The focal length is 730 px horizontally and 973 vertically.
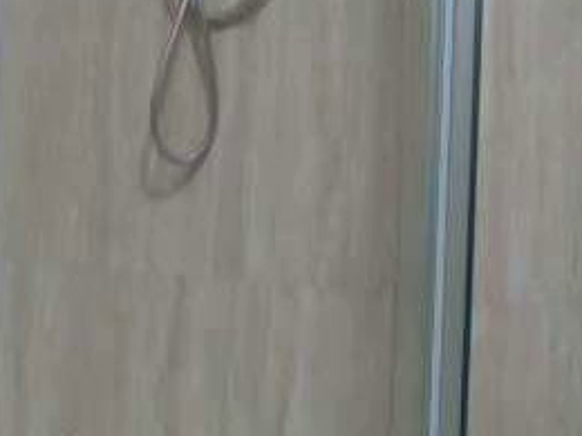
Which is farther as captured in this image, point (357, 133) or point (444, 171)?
point (357, 133)

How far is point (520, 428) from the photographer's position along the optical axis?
121.4 centimetres

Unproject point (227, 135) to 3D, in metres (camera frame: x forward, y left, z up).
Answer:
(1.288, 0.115, 0.109)

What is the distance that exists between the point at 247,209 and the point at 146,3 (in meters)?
0.34

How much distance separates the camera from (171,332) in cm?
126.5

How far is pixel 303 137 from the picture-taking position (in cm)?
127.9

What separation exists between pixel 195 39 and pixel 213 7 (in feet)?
0.17

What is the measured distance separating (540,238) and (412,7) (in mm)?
355

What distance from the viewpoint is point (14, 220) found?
51.15 inches

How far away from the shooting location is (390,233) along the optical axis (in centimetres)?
125.4

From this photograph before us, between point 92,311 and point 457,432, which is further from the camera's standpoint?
point 92,311

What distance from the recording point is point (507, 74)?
4.143 feet

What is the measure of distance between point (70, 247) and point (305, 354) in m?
0.45

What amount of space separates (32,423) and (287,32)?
695mm

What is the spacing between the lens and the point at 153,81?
4.283 ft

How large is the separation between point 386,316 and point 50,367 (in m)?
0.59

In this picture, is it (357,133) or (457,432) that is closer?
(457,432)

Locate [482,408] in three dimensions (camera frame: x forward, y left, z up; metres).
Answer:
(1.221, -0.307, -0.233)

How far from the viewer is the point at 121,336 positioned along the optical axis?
1.27m

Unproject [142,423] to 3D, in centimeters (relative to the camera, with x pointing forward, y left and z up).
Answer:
(125.4, 26.1, -27.1)

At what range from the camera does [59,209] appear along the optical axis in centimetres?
129.6
